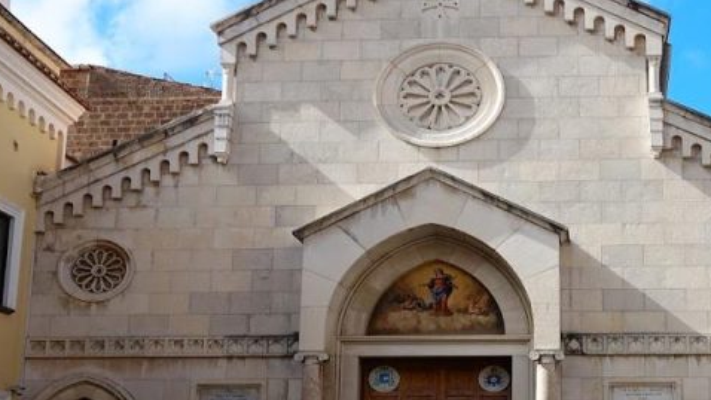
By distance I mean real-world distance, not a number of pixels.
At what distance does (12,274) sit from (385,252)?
6.86m

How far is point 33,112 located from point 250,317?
5889mm

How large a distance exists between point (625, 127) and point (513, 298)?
3820mm

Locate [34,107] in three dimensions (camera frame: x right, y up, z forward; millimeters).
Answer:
(-6029, 1718, 22152)

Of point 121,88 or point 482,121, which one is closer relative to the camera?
point 482,121

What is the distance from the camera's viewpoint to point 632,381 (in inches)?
734

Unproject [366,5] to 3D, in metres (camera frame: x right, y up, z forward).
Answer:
(0.25, 3.76, 21.76)

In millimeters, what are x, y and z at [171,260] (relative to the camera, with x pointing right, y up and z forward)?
(-3368, -1152, 21011)

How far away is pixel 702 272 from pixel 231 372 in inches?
342

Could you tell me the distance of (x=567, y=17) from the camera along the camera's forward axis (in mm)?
20775

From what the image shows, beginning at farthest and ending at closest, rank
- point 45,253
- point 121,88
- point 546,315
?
point 121,88 → point 45,253 → point 546,315

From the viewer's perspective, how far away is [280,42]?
2188 cm

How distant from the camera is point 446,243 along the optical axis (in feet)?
65.4

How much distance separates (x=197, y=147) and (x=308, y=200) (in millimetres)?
2355

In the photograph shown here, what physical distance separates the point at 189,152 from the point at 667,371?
9754 millimetres

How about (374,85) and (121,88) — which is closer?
(374,85)

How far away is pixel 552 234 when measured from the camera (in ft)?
61.5

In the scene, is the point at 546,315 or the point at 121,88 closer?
the point at 546,315

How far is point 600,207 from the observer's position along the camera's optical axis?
64.6 ft

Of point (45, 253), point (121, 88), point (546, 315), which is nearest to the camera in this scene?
point (546, 315)

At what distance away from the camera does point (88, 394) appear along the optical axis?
20667 millimetres

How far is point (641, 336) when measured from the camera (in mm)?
18813

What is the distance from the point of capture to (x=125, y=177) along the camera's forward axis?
21554mm
